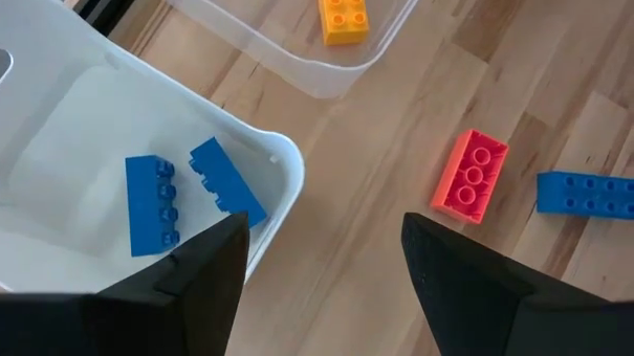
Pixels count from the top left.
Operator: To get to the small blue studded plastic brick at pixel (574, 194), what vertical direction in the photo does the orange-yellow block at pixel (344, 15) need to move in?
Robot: down
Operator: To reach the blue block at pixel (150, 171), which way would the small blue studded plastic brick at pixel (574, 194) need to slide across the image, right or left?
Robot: left
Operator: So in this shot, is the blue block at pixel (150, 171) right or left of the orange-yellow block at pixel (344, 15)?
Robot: left
